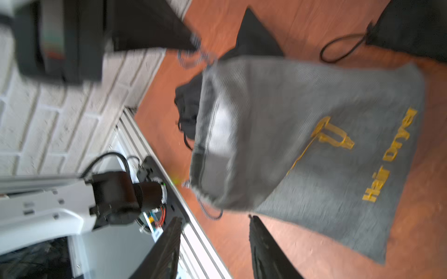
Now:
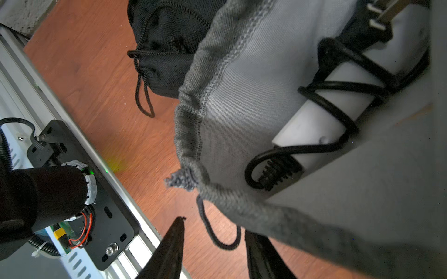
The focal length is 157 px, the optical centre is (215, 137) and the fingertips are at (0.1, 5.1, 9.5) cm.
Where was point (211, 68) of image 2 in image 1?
[204, 132]
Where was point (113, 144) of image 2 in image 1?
[174, 167]
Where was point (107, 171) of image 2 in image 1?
[171, 184]
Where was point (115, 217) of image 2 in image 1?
[176, 211]
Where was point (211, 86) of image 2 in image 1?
[207, 139]
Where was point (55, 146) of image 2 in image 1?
[148, 170]
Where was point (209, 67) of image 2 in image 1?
[202, 132]
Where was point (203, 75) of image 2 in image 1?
[201, 136]
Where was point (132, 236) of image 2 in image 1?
[184, 223]
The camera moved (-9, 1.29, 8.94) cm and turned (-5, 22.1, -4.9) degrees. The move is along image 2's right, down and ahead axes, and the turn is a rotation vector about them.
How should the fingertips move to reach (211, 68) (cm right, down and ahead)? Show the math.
Match in image 1: (204, 132)
Lens distortion: small
Without the rotation = (204, 132) rotated by (5, -22.1, 4.9) degrees = (139, 113)
Disparity in x = 139 − 211 = -72 px
Pixels from centre = 139 − 215 = -76 px
Depth = (focal length × move right − pixels from centre × move ahead) ÷ disparity = (157 × (-9) − (-76) × 8.94) ÷ (-72) = (-1413 − (-679.44)) ÷ (-72) = -733.56 ÷ (-72) = 10.2 cm
Right of the camera ≈ -0.3 cm
Down from the camera ≈ -4.2 cm
From the fingertips = (right, down, depth) − fingertips = (-0.3, -4.2, 10.2) − (0.1, 5.1, 9.5) = (-0.4, -9.3, 0.7) cm
Between the fingers? no
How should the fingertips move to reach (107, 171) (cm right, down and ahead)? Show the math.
Match in image 1: (171, 184)
Lens distortion: small, but non-square pixels can throw off triangulation
Estimated depth ≈ 20.9 cm
Right of the camera ≈ -14.4 cm
Down from the camera ≈ 4.3 cm
From the fingertips = (right, down, depth) − fingertips = (-14.4, 4.3, 20.9) − (0.1, 5.1, 9.5) = (-14.5, -0.8, 11.4) cm
Between the fingers? no
